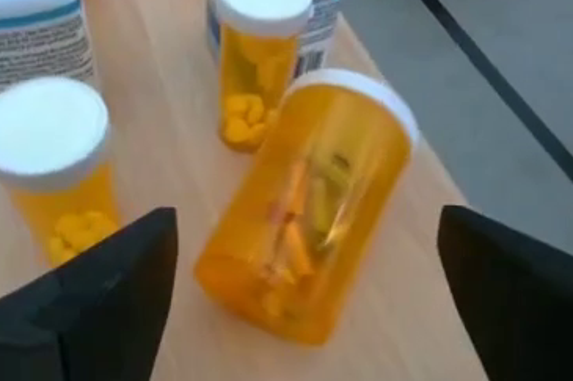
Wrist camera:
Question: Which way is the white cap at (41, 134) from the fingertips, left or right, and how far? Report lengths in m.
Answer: 0.054 metres to the left.

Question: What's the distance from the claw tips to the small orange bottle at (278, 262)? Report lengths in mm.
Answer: Approx. 17 millimetres.

